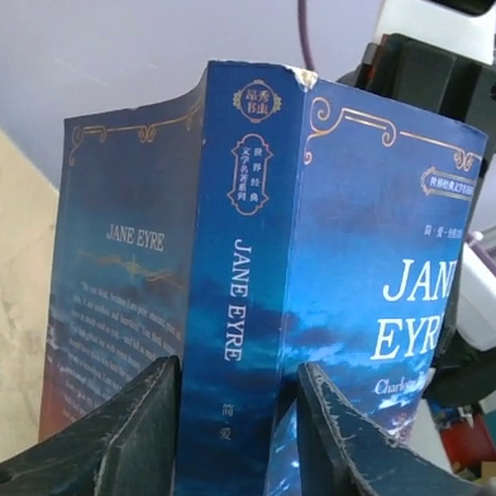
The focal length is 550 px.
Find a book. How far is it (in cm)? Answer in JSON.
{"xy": [265, 201], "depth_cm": 12.7}
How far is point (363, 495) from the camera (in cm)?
6.5
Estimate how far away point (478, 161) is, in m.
0.177
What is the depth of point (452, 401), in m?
0.549
